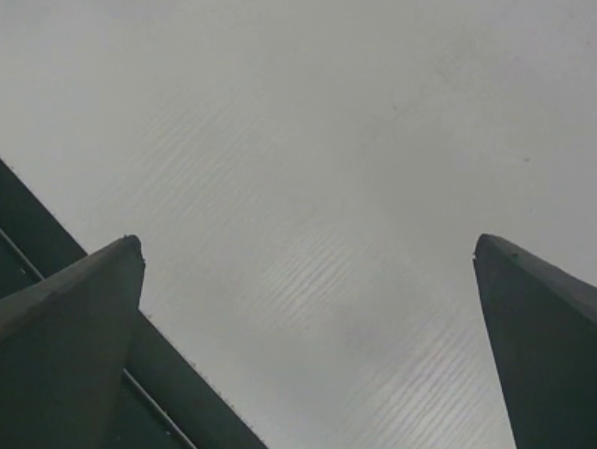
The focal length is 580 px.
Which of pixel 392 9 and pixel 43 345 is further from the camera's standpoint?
pixel 392 9

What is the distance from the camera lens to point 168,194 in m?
0.414

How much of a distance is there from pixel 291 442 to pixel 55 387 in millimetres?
300

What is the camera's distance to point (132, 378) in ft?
1.298

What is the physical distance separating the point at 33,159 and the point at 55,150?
0.058ft

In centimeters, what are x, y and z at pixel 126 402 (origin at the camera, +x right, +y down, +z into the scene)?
(-11.2, 11.5, 39.0)

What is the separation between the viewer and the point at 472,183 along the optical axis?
397 mm

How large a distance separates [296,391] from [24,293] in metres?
0.298

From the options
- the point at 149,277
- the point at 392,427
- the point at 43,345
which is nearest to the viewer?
the point at 43,345

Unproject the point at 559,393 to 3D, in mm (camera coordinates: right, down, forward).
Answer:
(45, 29, 100)

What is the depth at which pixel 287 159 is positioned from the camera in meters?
0.411

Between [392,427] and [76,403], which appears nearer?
[76,403]

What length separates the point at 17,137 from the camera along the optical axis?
431 mm

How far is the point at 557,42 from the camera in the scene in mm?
409

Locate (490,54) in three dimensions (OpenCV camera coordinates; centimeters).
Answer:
(14.1, -12.4, 41.1)

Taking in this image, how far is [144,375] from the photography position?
39.5cm

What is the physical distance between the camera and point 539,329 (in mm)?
107

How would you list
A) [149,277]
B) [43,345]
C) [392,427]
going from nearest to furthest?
[43,345] → [392,427] → [149,277]

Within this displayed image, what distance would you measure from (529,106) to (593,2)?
0.098 meters

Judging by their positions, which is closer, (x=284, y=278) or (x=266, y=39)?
(x=284, y=278)

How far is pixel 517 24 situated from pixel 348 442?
12.43 inches

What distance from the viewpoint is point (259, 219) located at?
1.330 ft

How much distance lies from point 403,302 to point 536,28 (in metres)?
0.224
